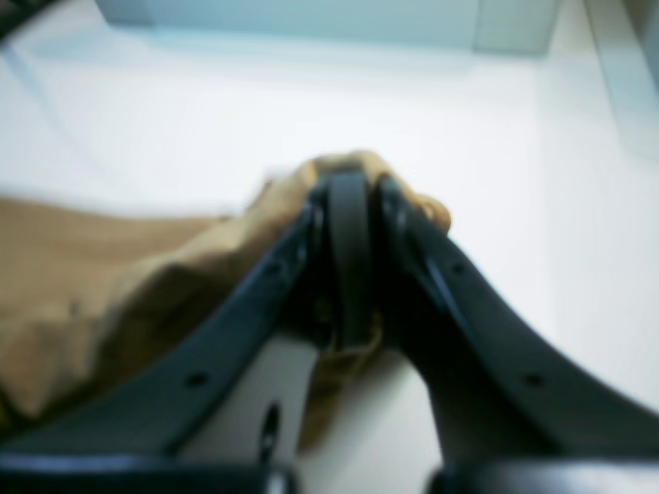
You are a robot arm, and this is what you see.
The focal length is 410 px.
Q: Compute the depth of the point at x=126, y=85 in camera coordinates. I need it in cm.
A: 61.1 centimetres
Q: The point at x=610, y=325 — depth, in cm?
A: 31.8 centimetres
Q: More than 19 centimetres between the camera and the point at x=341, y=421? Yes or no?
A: Yes
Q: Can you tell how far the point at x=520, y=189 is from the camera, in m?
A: 0.418 metres
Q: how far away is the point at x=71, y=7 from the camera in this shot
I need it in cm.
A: 80.6 centimetres
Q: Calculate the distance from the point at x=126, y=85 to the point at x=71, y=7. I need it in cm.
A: 35.0 centimetres
